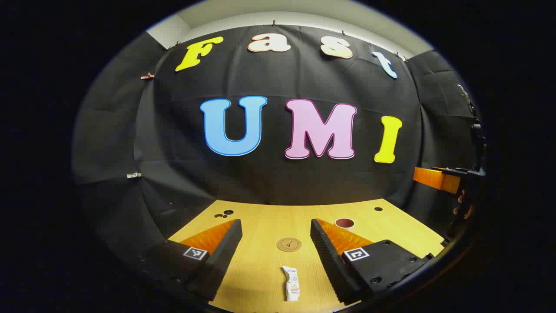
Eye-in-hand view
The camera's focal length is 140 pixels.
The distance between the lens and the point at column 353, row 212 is 60.4 cm.
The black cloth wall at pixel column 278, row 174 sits 67.1 cm from the camera.
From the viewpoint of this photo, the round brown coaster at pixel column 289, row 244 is 41.1 cm away.
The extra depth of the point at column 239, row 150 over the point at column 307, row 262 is 30.1 cm.
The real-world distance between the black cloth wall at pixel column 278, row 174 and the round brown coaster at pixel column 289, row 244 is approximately 37.2 cm.
